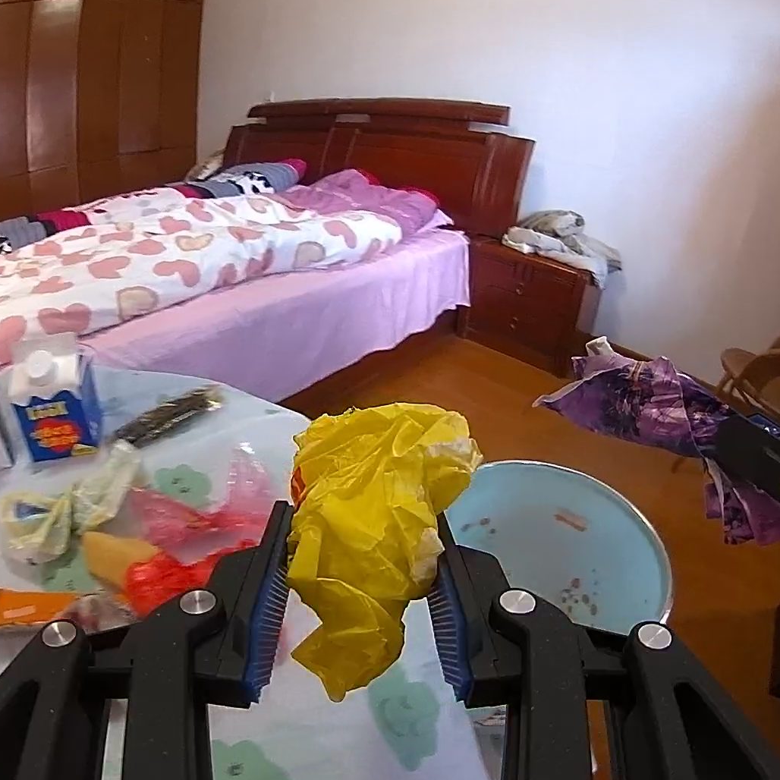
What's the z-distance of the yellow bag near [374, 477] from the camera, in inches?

3.9 inches.

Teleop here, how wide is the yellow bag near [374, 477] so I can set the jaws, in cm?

3.2 centimetres.

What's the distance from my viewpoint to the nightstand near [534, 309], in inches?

72.3 inches.

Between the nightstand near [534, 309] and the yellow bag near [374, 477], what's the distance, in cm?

193.1 centimetres.

